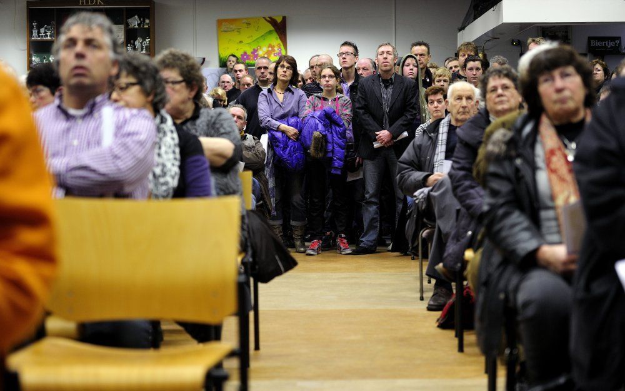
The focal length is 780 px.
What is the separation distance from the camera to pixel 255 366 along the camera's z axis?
353 centimetres

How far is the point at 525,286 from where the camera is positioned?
2.27 meters

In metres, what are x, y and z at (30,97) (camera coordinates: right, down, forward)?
(-1.37, -0.47, 3.80)

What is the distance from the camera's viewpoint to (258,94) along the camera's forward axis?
7.83 meters

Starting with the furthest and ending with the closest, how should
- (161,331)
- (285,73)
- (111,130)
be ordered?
1. (285,73)
2. (161,331)
3. (111,130)

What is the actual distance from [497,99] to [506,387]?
1719 millimetres

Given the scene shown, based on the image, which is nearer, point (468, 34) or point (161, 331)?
point (161, 331)

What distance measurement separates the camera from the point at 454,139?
4648 millimetres

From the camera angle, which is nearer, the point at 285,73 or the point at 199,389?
the point at 199,389

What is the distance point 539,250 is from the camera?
2314 millimetres

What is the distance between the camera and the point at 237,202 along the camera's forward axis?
2092 millimetres

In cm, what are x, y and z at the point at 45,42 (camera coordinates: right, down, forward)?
(-446, -255, 1308)

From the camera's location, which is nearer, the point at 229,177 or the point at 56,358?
the point at 56,358

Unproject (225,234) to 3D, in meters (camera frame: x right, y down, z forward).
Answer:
(-0.23, 0.10, 2.05)

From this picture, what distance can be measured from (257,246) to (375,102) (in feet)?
12.0

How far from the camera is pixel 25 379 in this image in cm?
176

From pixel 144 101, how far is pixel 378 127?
4237 millimetres

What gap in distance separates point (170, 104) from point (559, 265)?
5.88ft

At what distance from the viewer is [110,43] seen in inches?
98.0

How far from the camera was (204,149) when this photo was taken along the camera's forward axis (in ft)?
10.6

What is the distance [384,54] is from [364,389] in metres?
4.26

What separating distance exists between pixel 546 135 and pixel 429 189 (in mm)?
2061

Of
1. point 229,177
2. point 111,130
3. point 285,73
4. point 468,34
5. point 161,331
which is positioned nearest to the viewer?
point 111,130
